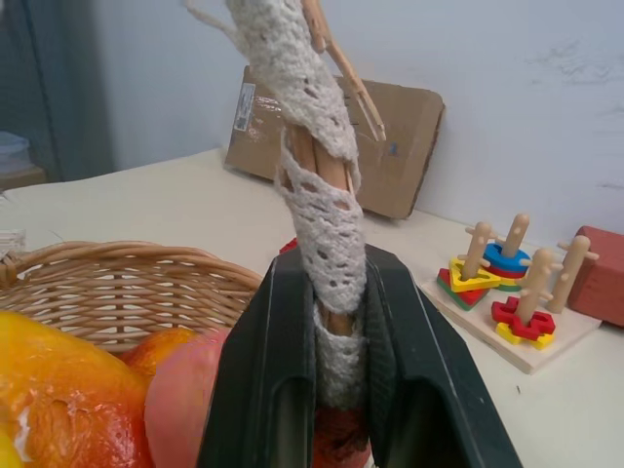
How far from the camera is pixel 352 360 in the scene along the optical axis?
2.60 inches

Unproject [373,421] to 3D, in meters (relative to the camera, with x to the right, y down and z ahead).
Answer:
(0.011, 0.031, 0.063)

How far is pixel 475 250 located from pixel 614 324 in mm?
152

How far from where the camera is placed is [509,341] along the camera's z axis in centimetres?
32.9

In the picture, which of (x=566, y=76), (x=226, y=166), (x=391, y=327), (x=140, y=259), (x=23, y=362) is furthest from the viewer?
(x=226, y=166)

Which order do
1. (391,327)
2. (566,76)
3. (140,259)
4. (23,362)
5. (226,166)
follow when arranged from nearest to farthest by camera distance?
(391,327) < (23,362) < (140,259) < (566,76) < (226,166)

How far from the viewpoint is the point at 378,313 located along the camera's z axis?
62mm

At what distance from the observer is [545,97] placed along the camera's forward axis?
1.585ft

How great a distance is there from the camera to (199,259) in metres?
0.230

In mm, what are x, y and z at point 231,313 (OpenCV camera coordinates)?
(-46, 50, 238)

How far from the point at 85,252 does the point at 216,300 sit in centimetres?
7.9

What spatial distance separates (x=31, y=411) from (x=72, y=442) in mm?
18

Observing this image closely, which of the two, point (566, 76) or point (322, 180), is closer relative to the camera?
point (322, 180)

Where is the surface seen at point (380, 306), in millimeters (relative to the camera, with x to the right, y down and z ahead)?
(12, 12, 63)

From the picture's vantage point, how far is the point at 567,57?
458mm

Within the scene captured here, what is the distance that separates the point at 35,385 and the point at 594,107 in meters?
0.587

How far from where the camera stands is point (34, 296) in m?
0.205

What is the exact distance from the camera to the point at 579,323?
0.365 meters

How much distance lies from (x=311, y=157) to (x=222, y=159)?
2.406ft

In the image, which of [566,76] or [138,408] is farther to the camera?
[566,76]

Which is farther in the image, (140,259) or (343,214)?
(140,259)

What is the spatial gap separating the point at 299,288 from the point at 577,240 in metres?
0.394

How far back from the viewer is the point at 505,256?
1.306 ft
